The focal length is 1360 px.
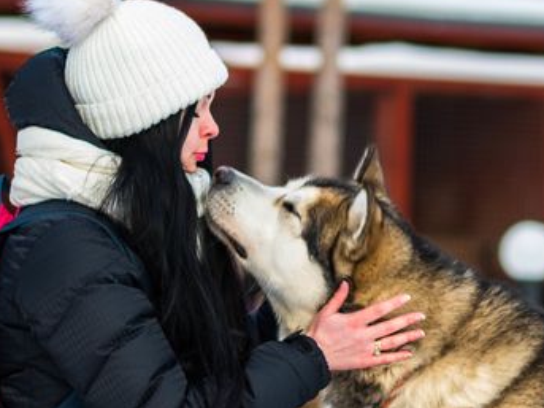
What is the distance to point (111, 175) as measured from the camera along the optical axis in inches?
110

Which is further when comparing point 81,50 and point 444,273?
point 444,273

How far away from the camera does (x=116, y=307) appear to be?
2586 mm

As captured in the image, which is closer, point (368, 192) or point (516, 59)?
point (368, 192)

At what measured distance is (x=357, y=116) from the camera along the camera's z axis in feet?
47.1

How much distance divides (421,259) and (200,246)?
616 mm

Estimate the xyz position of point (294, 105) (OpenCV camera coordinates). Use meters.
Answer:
(0.24, -1.06, 14.65)

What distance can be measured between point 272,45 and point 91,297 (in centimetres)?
768

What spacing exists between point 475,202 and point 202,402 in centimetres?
1222

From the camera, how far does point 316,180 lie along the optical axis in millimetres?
3436

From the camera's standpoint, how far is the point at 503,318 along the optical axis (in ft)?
11.0

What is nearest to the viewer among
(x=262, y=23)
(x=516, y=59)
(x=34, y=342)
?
(x=34, y=342)

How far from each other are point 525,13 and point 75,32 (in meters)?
11.8

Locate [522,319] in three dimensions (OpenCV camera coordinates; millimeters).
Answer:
(625, 289, 3367)

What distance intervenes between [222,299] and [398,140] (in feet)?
33.7

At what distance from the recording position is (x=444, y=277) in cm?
339

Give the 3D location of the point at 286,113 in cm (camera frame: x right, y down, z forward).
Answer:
(15, -96, 1449)

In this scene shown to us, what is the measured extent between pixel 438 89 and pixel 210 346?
11037 mm

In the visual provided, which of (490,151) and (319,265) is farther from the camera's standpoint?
(490,151)

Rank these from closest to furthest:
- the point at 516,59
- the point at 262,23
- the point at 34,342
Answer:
the point at 34,342, the point at 262,23, the point at 516,59

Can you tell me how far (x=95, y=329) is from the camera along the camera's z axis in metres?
2.57

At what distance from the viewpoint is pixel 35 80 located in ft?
9.24

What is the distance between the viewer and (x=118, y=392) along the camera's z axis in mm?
2575
